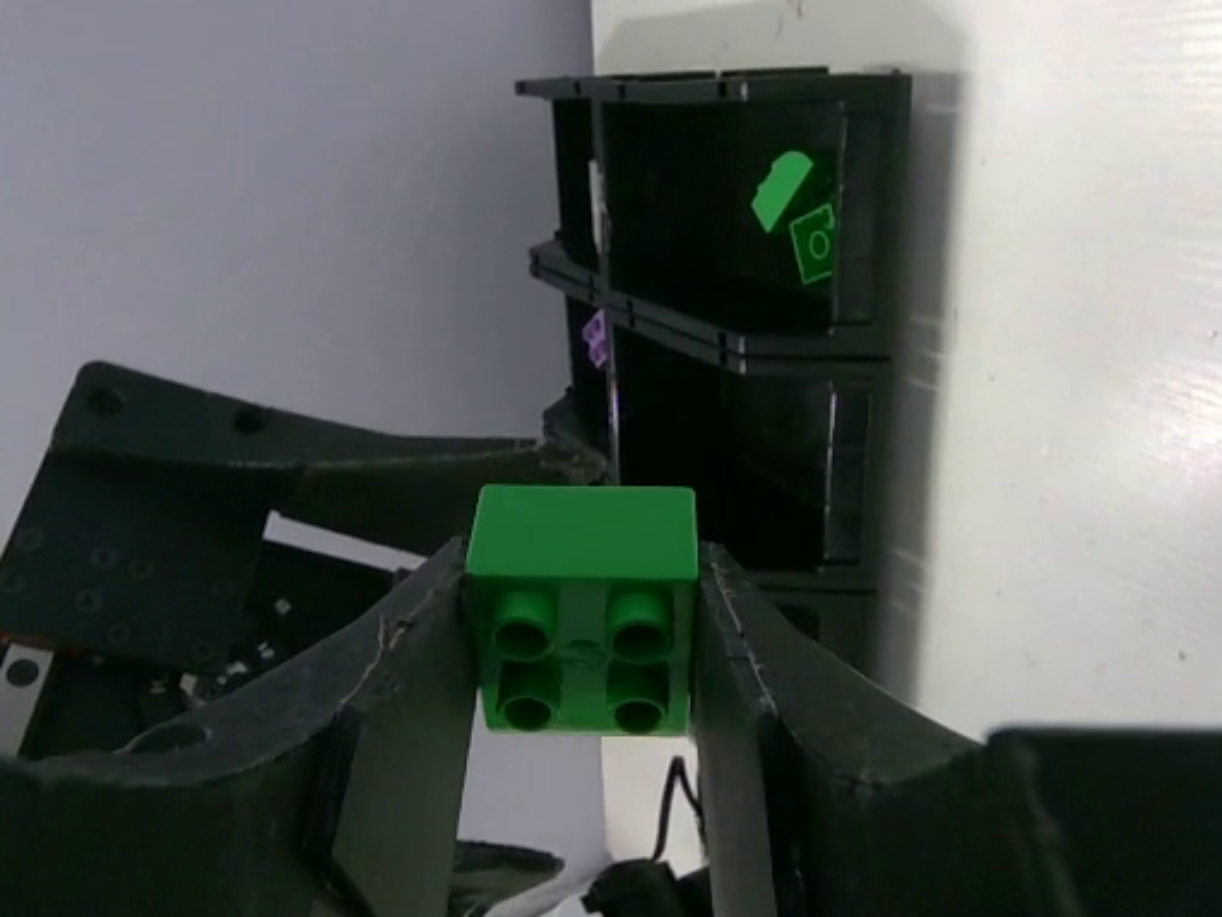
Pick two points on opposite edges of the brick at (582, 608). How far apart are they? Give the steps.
Actual size ≈ 3.8 cm
Endpoints: (581, 732), (584, 487)
Size in pixels = √((584 - 581)² + (732 - 487)²) = 245 px
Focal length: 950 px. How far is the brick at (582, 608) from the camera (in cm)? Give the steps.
Distance = focal length · actual size / size in pixels = 950 · 3.8 / 245 = 14.7 cm
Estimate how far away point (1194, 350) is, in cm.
32.1
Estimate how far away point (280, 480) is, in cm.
20.5
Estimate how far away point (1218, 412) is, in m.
0.317
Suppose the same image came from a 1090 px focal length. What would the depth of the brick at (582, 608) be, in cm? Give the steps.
Distance = focal length · actual size / size in pixels = 1090 · 3.8 / 245 = 16.9 cm
